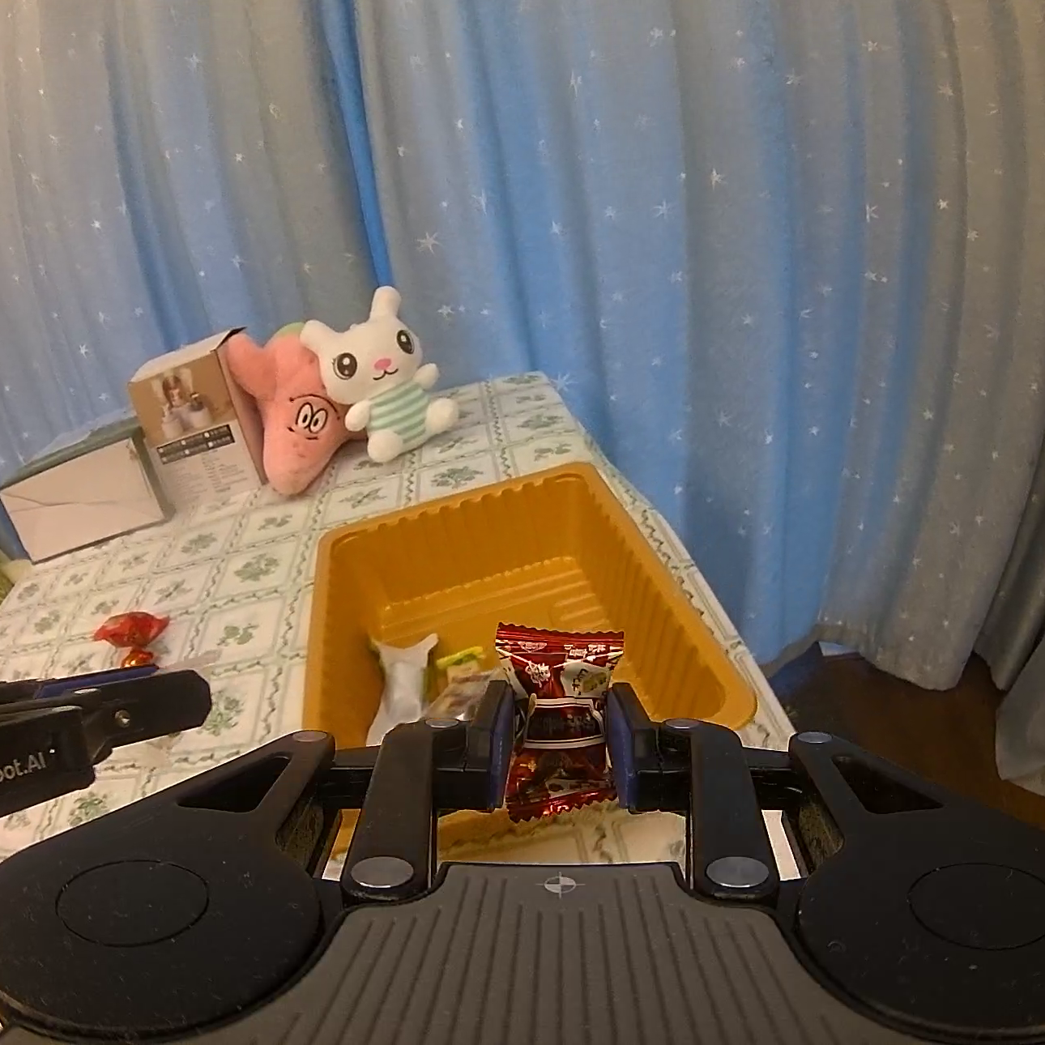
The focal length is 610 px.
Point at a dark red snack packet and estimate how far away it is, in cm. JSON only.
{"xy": [558, 673], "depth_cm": 14.1}
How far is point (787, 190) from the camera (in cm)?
70.4
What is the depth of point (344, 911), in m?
0.052
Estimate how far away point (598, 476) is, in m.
0.451
